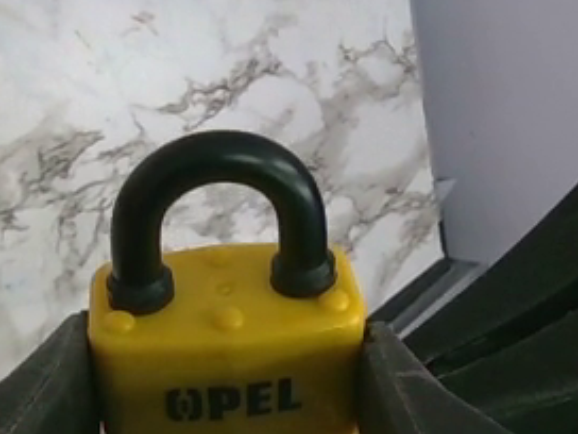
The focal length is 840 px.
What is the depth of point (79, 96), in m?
0.418
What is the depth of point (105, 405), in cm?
13.1
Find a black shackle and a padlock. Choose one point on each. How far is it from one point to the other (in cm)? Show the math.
Black shackle: at (219, 156), depth ≈ 12.0 cm
Padlock: at (226, 347), depth ≈ 12.7 cm
Difference in the image plane ≈ 2.8 cm
Depth difference = 12.7 - 12.0 = 0.7 cm
Straight-line distance = sqrt(difference in the image plane^2 + depth difference^2) = sqrt(2.8^2 + 0.7^2) = 2.9 cm
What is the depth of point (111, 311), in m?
0.131
